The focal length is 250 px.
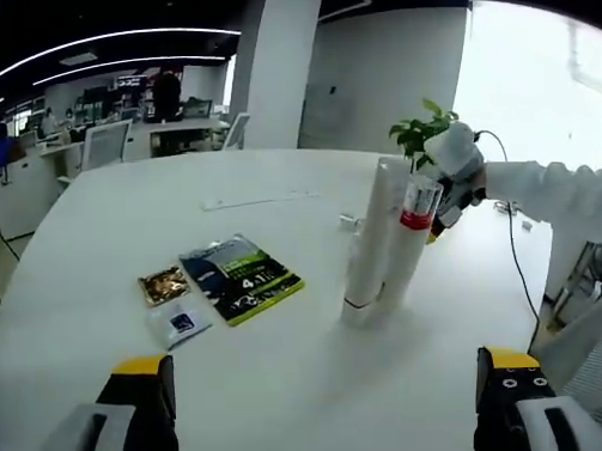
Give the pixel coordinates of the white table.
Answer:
[117, 238]

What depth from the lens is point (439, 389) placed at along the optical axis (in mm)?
188

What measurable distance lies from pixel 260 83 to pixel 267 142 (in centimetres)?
72.8

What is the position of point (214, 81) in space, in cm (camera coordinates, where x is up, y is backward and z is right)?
(341.0, -509.8, -211.6)

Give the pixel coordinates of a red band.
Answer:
(415, 221)

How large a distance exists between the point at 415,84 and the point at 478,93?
71.3 cm

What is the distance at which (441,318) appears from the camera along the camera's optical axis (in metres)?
0.283

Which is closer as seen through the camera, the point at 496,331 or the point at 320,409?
the point at 320,409

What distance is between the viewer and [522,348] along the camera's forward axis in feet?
0.715

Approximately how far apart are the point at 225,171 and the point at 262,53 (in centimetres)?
233.0

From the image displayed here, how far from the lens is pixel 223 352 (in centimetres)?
22.0

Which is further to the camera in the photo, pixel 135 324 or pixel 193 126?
pixel 193 126

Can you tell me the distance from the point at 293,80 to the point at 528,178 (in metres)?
2.937

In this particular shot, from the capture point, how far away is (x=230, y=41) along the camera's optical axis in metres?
4.607

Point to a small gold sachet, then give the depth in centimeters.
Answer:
[163,287], 28.6 centimeters

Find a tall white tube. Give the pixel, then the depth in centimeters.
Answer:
(370,244), 22.0 centimeters

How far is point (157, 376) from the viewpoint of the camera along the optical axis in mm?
74

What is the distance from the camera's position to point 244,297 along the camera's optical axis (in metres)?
0.293

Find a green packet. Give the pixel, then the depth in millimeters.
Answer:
[239, 282], 315 millimeters

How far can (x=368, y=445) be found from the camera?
14.2 centimetres

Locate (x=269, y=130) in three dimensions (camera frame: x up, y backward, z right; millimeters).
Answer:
(1109, -2826, -380)

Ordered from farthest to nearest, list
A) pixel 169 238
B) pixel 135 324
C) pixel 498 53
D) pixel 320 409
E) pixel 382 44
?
1. pixel 382 44
2. pixel 498 53
3. pixel 169 238
4. pixel 135 324
5. pixel 320 409

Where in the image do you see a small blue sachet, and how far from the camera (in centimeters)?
(182, 325), 23.8 centimeters
